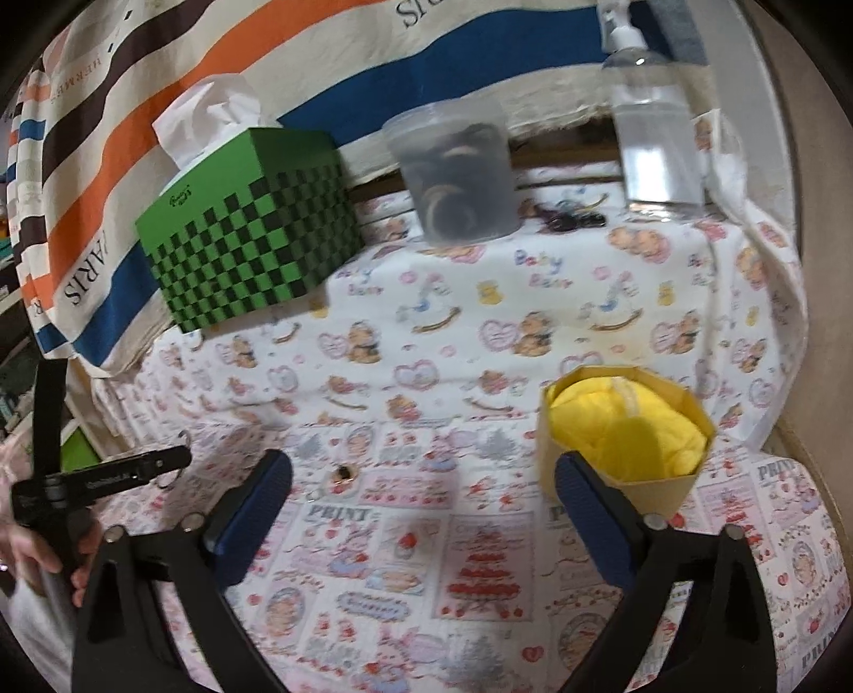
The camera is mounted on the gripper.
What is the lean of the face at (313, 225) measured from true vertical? Approximately 0 degrees
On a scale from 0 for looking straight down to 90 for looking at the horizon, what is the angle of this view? Approximately 64 degrees
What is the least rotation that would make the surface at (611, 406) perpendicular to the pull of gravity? Approximately 18 degrees
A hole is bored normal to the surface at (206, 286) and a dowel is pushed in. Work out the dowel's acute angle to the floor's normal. Approximately 86 degrees
